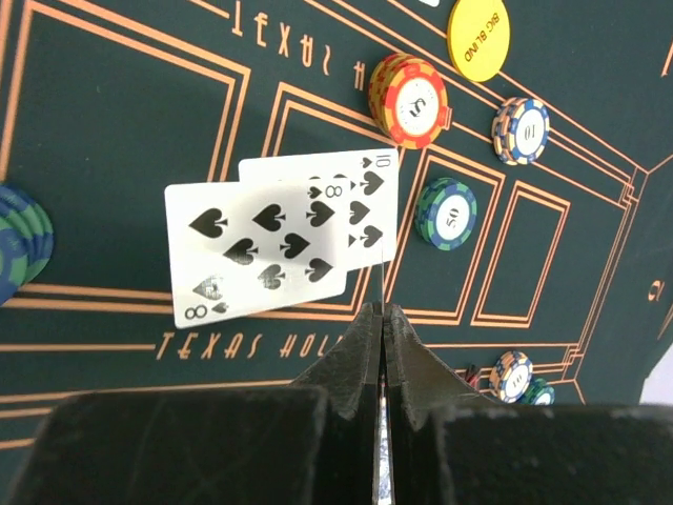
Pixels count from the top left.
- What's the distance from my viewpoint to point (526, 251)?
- 13.2 inches.
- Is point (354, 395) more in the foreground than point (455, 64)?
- Yep.
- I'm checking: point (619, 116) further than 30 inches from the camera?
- Nope.
